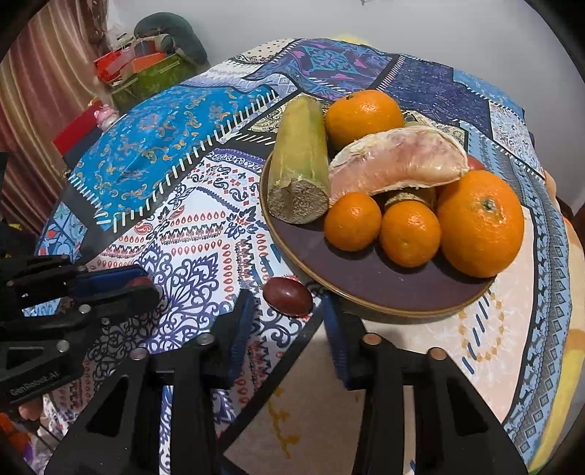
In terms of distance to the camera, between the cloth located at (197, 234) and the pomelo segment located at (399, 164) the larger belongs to the cloth.
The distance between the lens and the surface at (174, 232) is 6.1 inches.
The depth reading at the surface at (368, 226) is 4.4 inches.
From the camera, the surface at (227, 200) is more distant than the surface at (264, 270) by 1.2 inches.
